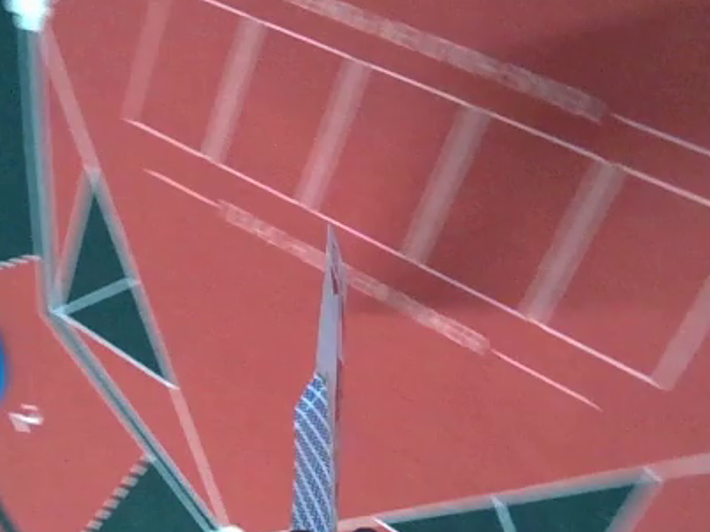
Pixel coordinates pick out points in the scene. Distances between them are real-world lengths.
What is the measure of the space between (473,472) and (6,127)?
211 mm

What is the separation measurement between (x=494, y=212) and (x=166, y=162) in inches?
4.37

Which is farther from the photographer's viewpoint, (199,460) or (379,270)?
(199,460)

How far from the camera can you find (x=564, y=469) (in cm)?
18.8

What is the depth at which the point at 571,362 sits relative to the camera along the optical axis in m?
0.185

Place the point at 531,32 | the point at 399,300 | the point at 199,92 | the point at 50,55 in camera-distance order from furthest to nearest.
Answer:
the point at 50,55 → the point at 199,92 → the point at 399,300 → the point at 531,32

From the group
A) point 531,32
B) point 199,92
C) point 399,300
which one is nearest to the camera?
point 531,32

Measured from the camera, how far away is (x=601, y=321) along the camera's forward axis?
7.13 inches

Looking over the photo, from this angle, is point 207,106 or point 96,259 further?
point 96,259

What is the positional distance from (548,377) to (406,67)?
0.094 meters

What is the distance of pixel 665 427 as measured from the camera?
177mm

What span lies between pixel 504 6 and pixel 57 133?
0.162m

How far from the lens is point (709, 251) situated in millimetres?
170

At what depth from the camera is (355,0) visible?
0.200 metres

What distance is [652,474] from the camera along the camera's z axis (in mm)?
179

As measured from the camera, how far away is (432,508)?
206 mm

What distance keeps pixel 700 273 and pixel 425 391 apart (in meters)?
0.079

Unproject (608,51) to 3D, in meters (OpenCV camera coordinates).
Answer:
(0.062, -0.052, 0.175)

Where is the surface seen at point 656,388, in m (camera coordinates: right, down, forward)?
(0.077, 0.032, 0.177)

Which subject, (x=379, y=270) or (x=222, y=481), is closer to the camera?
(x=379, y=270)

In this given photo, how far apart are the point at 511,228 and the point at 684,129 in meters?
0.047

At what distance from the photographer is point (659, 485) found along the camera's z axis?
17.9 centimetres

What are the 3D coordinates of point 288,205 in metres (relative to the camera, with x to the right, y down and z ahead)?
(-0.021, -0.018, 0.215)
